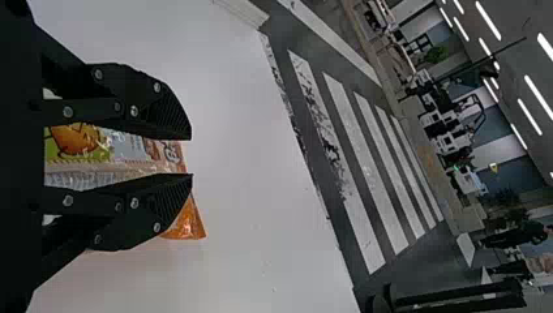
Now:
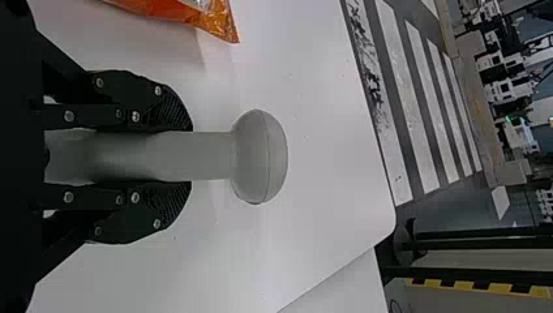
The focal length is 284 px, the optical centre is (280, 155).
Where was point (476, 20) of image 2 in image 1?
[413, 86]
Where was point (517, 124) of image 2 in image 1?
[464, 172]
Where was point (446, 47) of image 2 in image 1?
[392, 110]
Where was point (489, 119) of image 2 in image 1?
[440, 169]
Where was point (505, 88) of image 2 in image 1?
[448, 140]
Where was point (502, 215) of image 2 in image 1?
[471, 262]
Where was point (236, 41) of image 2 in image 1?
[203, 235]
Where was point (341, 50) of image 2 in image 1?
[299, 180]
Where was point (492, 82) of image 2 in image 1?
[436, 136]
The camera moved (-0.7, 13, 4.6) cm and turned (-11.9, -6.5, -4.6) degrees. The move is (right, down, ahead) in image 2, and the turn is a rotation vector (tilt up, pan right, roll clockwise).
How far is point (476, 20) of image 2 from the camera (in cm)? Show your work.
Same point in image 1: (413, 86)
Lens distortion: small
With the camera's turn undone = (413, 86) rotated by (11.9, 6.5, 4.6) degrees = (476, 26)
Shift in y = 26 - 20 = 6 px, too small to triangulate
Depth by eye ≈ 669.6 cm
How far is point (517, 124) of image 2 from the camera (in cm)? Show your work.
Same point in image 1: (464, 172)
Lens distortion: small
With the camera's turn undone = (464, 172) rotated by (11.9, 6.5, 4.6) degrees = (515, 129)
Shift in y = 129 - 124 = 5 px, too small to triangulate
Depth by eye ≈ 718.4 cm
